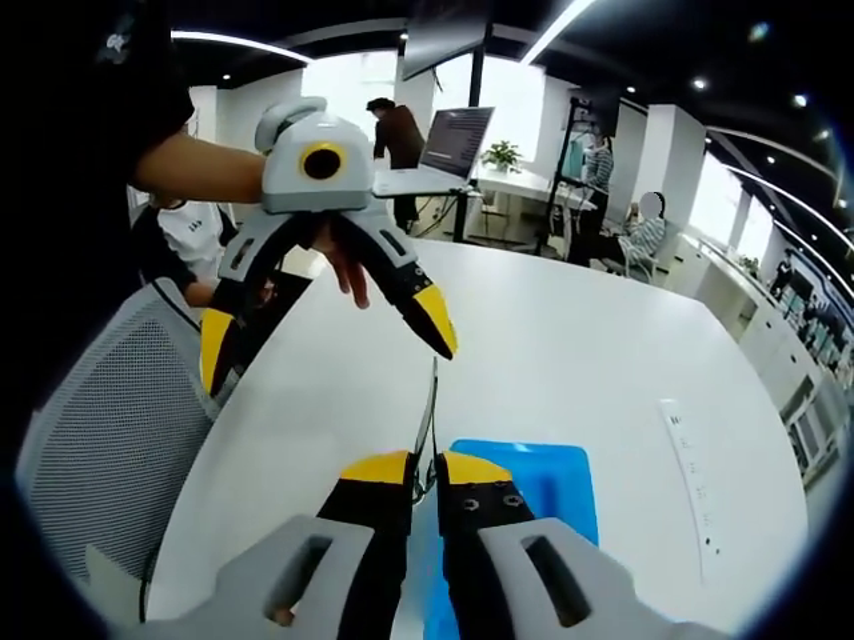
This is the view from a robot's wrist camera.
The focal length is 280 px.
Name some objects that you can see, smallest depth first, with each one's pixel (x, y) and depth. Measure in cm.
1. blue plastic tray: [554, 480], 22.0 cm
2. laptop: [449, 156], 73.6 cm
3. gray mesh chair: [645, 271], 165.4 cm
4. green potted plant: [503, 155], 251.2 cm

